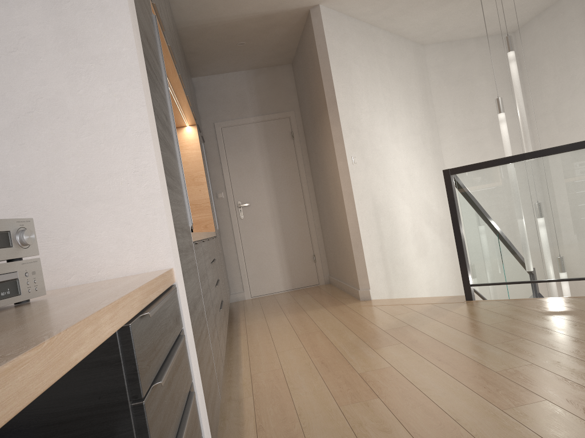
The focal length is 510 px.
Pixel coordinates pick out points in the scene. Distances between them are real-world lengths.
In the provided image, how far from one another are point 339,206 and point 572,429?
3340mm

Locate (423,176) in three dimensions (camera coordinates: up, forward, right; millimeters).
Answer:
(484, 5761, 1484)

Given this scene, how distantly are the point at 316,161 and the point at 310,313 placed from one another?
1.94 meters

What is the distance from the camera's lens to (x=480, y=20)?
18.9 ft

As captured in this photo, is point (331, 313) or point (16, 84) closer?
point (16, 84)

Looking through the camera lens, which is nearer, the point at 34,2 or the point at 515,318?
the point at 34,2

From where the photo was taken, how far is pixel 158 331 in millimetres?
1044

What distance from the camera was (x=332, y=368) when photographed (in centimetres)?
273

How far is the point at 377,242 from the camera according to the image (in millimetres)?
4760

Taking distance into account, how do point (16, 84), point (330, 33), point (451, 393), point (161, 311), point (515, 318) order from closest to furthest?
point (161, 311), point (16, 84), point (451, 393), point (515, 318), point (330, 33)

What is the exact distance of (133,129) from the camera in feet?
4.69

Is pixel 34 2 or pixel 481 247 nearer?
pixel 34 2

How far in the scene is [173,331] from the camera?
1.24 meters

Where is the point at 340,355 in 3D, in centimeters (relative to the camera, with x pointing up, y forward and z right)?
(-80, 295, 28)

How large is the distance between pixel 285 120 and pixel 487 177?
118 inches

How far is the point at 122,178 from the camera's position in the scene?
142 centimetres

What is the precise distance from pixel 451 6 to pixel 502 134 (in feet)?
5.14

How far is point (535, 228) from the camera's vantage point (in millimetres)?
3482

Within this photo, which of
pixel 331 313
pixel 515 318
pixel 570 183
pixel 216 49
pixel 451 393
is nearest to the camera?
pixel 451 393

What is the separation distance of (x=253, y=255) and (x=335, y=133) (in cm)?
206

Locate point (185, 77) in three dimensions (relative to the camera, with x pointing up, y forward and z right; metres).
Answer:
(1.17, 4.19, -0.89)

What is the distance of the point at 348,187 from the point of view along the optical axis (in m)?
4.57

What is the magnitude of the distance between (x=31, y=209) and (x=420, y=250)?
457cm
